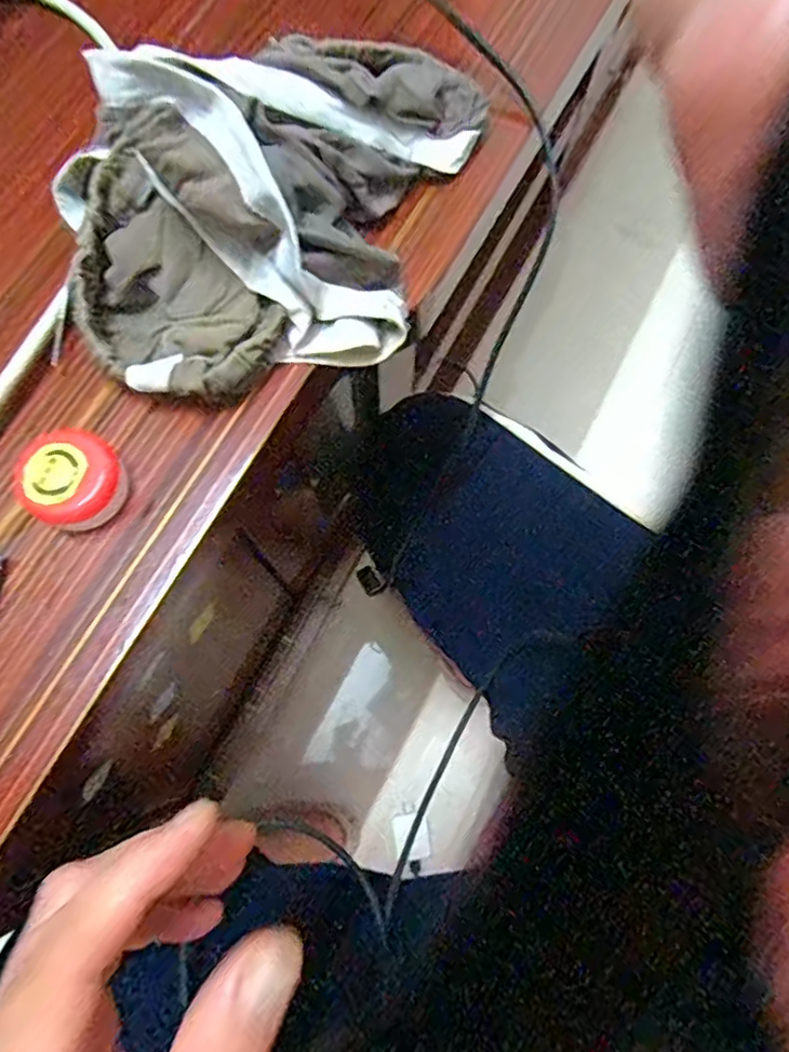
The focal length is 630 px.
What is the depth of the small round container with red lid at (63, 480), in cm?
26.6
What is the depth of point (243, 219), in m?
0.229
